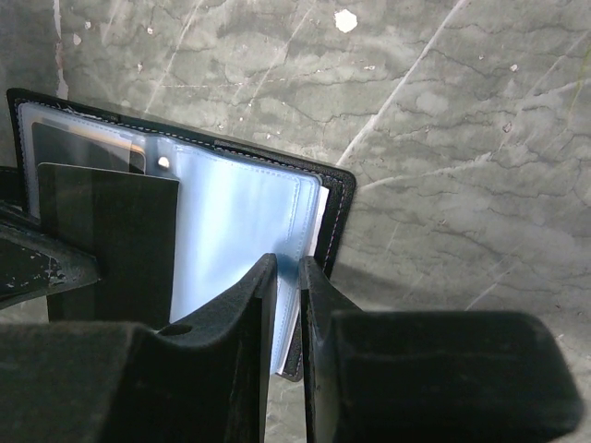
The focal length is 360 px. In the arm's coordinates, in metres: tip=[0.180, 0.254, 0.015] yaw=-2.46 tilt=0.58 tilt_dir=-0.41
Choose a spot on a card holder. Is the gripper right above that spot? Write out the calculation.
Card holder: pixel (335, 182)
Where the gripper would land: (295, 259)
Gap right in the image ≈ 0.014 m
Gap up in the image ≈ 0.032 m
Image right, in the arm's axes = (cos(yaw), sin(yaw)) = (cos(-2.46), sin(-2.46)) = (-0.777, -0.630)
Image up, in the arm's axes = (-sin(yaw), cos(yaw)) = (0.630, -0.777)
Move = gap right · image right + gap up · image up = 0.014 · (-0.777, -0.630) + 0.032 · (0.630, -0.777) = (0.009, -0.034) m
New position = tip + move = (0.180, 0.254) + (0.009, -0.034) = (0.189, 0.220) m
Distance to move = √(0.009² + (-0.034)²) = 0.035 m
Lined up (within 0.02 m)? 0.035 ≥ 0.02, so no
